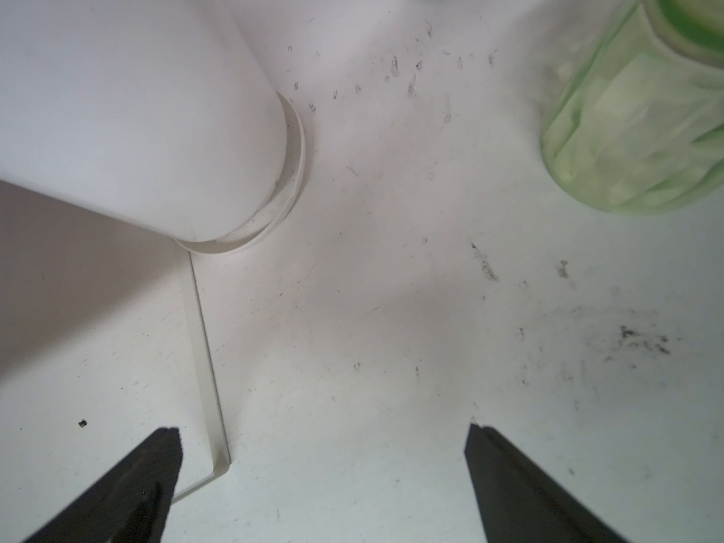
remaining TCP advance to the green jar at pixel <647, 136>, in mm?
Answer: 52 millimeters.
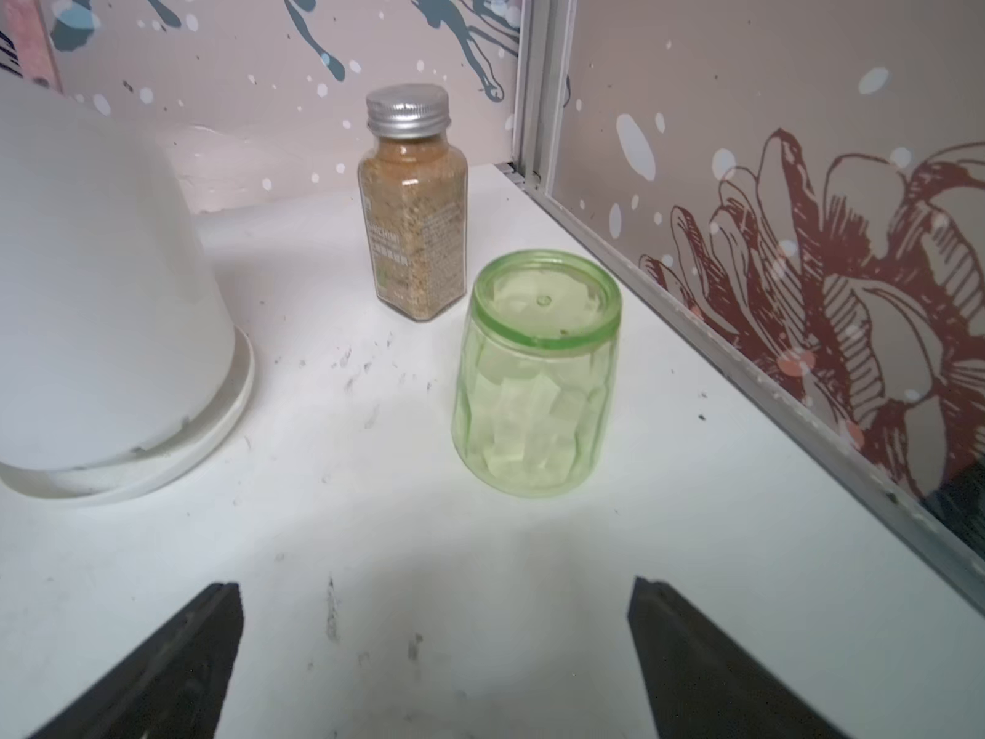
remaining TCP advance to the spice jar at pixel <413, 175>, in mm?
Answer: 169 millimeters.
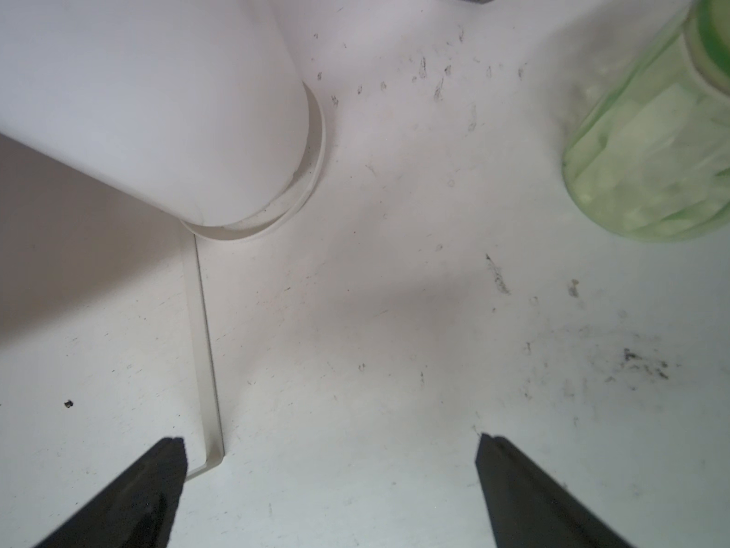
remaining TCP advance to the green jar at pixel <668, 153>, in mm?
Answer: 53 millimeters.
